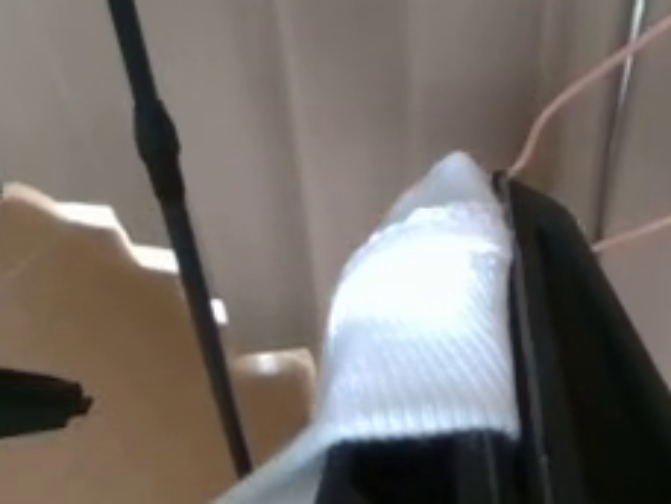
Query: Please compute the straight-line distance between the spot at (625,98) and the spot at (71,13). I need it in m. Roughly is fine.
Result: approx. 0.9 metres
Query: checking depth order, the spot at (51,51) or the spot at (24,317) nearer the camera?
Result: the spot at (51,51)
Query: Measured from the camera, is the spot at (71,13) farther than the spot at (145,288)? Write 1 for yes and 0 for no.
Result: 0
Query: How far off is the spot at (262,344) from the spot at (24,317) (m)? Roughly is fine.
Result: approx. 0.5 metres
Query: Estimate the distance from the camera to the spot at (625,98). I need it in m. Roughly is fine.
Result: approx. 0.8 metres
